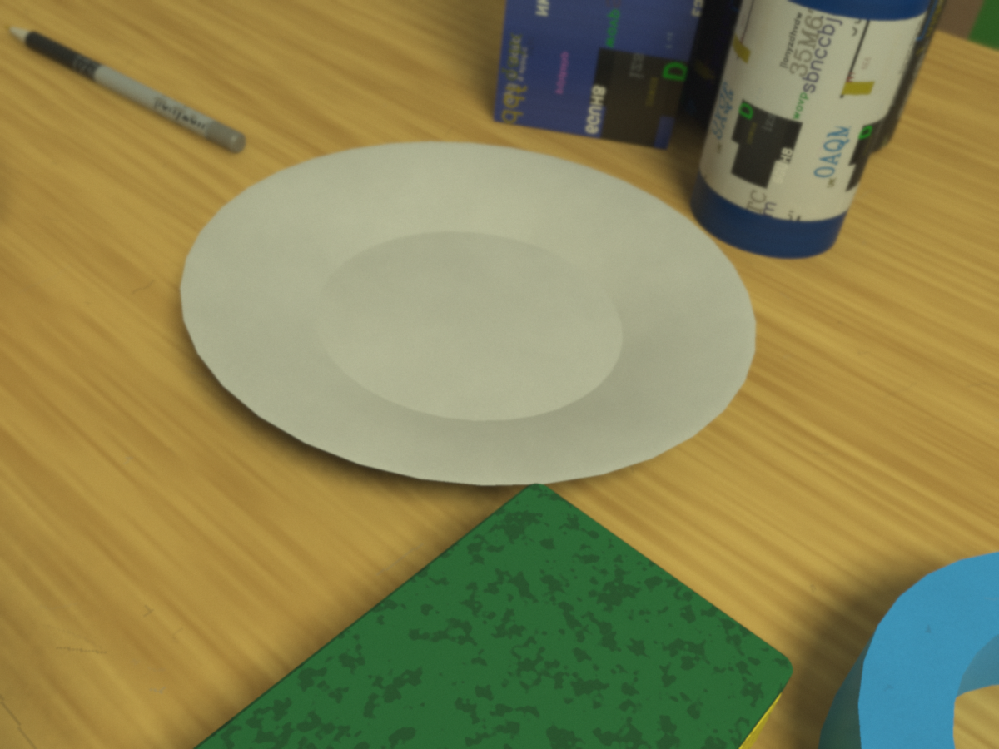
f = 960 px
[request] Say whether the plate at (x=468, y=313) is located less than 40 cm from the camera that shot this. (Y/N)
[reply] Y
[request] Report the depth value at the pen at (x=133, y=91).
[reply] 34.7 cm
[request] What depth does the camera see pixel (x=762, y=708) at?
[reply] 16.2 cm
[request] What is the Euclidean distance between the pen at (x=133, y=91) and the plate at (x=468, y=313)?
[reply] 16.8 cm
[request] What's the camera's distance to pixel (x=310, y=181)?
[reply] 29.4 cm
[request] Out of pixel (x=315, y=366) and pixel (x=167, y=116), which is closer in?
[reply] pixel (x=315, y=366)
[request] Give the depth of pixel (x=522, y=365) relative to the camera.
[reply] 25.6 cm
[request] Which is the closer of the two, pixel (x=620, y=677) or pixel (x=557, y=523)?
[reply] pixel (x=620, y=677)
